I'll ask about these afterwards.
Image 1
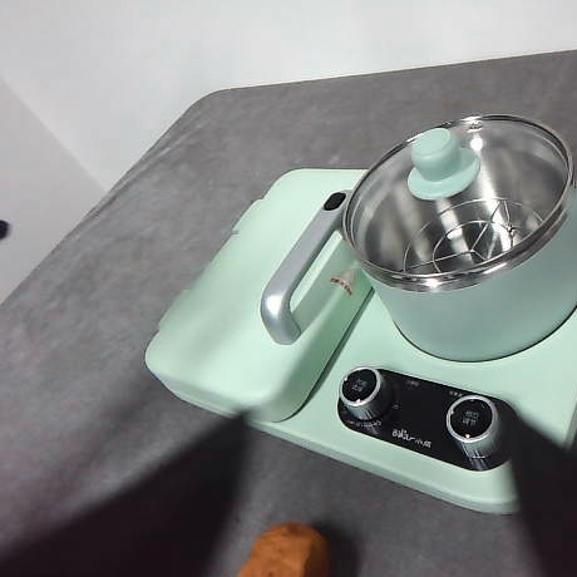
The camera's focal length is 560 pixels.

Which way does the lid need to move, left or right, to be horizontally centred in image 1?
left
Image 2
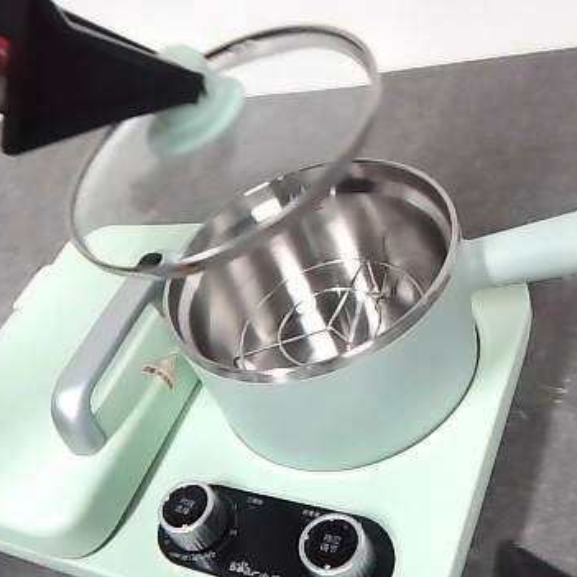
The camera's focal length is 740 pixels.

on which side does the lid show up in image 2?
left
